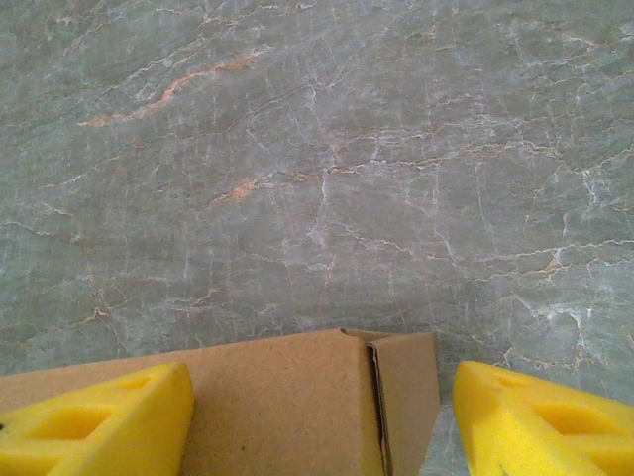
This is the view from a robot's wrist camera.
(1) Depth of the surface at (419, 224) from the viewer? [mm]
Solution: About 227 millimeters
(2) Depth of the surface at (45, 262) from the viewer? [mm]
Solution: About 328 millimeters
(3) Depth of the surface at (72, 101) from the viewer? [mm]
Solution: About 349 millimeters
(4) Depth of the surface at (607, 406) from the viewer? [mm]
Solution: About 69 millimeters
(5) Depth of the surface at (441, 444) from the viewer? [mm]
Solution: About 205 millimeters
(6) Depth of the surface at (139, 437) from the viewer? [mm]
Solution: About 69 millimeters
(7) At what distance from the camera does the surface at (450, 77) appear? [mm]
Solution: About 234 millimeters
